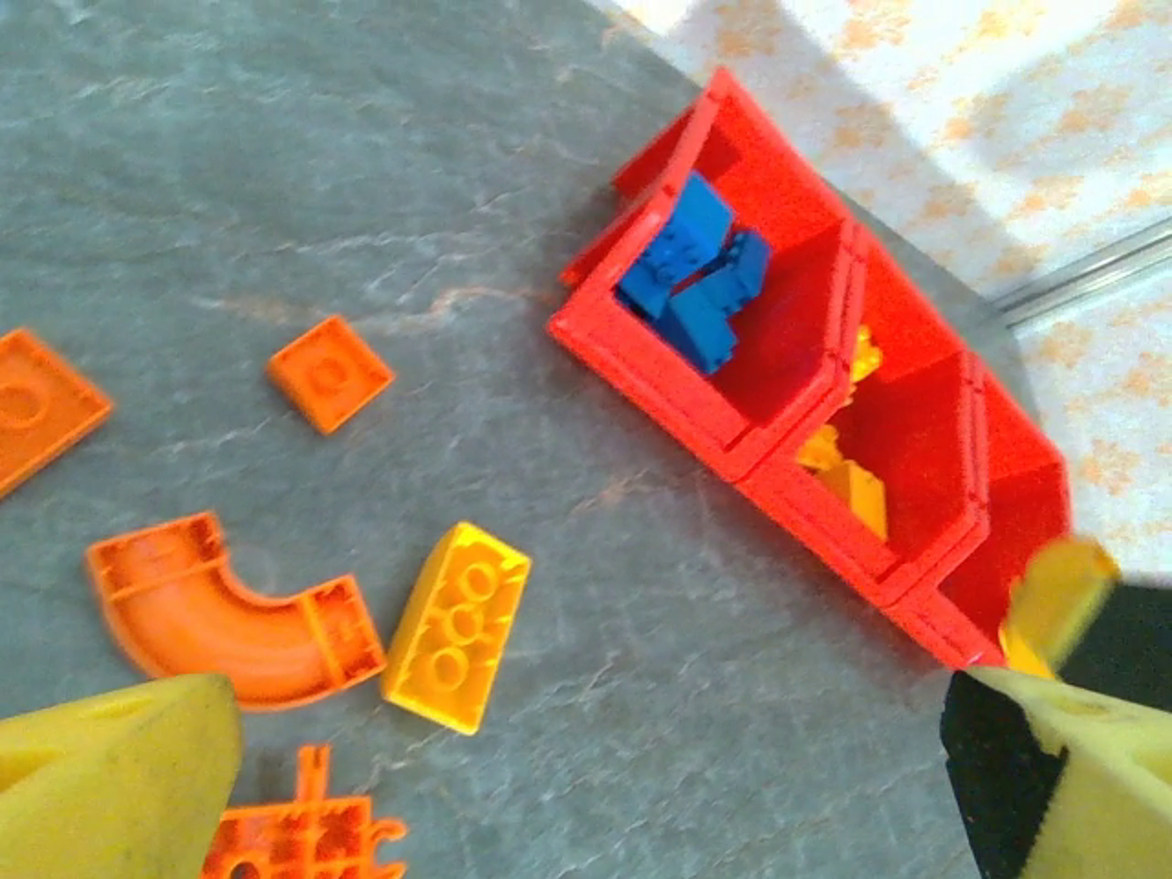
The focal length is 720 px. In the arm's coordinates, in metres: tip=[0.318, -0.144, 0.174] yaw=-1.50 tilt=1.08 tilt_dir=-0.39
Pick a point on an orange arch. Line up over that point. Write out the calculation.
Orange arch: pixel (180, 614)
Spot straight below the gripper: (236, 757)
Offset right in the image ≈ -0.026 m
Offset up in the image ≈ 0.036 m
Image right, in the arm's axes = (cos(yaw), sin(yaw)) = (cos(-1.50), sin(-1.50)) = (0.071, -0.997)
Image up, in the arm's axes = (-sin(yaw), cos(yaw)) = (0.997, 0.071)
Move = offset right × image right + offset up × image up = -0.026 × (0.071, -0.997) + 0.036 × (0.997, 0.071) = (0.034, 0.028) m
Goal = tip + move = (0.318, -0.144) + (0.034, 0.028) = (0.352, -0.116) m
Length of the move = √(0.034² + 0.028²) = 0.044 m
Already lined up (within 0.02 m)? 0.044 ≥ 0.02, so no
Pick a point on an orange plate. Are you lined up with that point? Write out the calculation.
Orange plate: pixel (326, 370)
Spot straight below the gripper: (236, 757)
Offset right in the image ≈ 0.003 m
Offset up in the image ≈ 0.126 m
Image right, in the arm's axes = (cos(yaw), sin(yaw)) = (cos(-1.50), sin(-1.50)) = (0.071, -0.997)
Image up, in the arm's axes = (-sin(yaw), cos(yaw)) = (0.997, 0.071)
Move = offset right × image right + offset up × image up = 0.003 × (0.071, -0.997) + 0.126 × (0.997, 0.071) = (0.126, 0.006) m
Goal = tip + move = (0.318, -0.144) + (0.126, 0.006) = (0.444, -0.138) m
Length of the move = √(0.126² + 0.006²) = 0.126 m
Lined up (within 0.02 m)? 0.126 ≥ 0.02, so no
